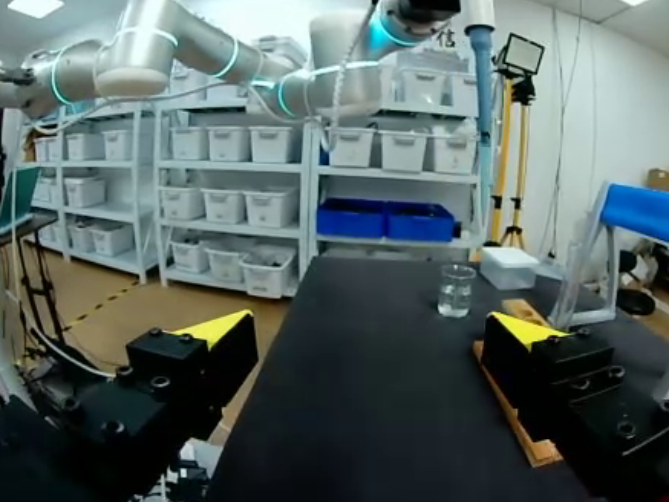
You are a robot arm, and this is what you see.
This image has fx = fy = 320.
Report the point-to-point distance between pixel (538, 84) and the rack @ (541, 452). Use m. 2.82 meters
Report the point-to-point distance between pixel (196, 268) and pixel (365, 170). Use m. 1.44 meters
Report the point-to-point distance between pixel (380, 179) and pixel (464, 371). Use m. 2.16 meters
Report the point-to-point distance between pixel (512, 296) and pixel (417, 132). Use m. 1.53 meters
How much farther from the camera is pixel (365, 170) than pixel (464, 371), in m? 1.49 meters
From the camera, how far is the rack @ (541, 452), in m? 0.22 meters
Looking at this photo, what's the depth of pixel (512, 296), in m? 0.62 meters
